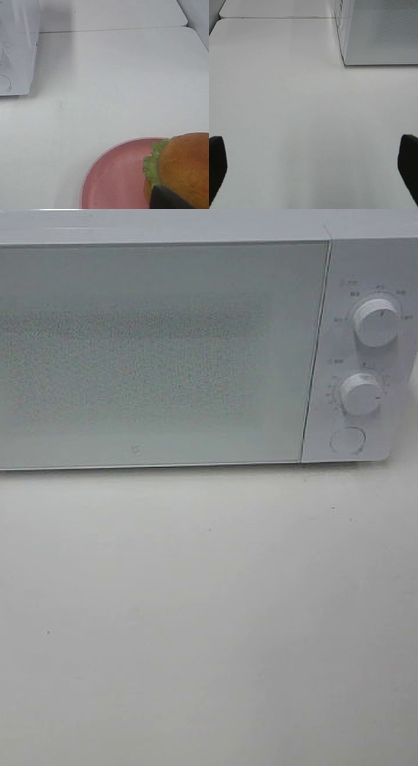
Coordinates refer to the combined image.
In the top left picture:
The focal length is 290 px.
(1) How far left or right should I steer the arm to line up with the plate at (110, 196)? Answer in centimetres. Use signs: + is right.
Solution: +5.9
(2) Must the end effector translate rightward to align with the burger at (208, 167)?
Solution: Yes
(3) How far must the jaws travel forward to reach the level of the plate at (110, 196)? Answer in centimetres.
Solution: 23.4
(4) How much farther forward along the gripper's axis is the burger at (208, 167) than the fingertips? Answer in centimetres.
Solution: 14.6
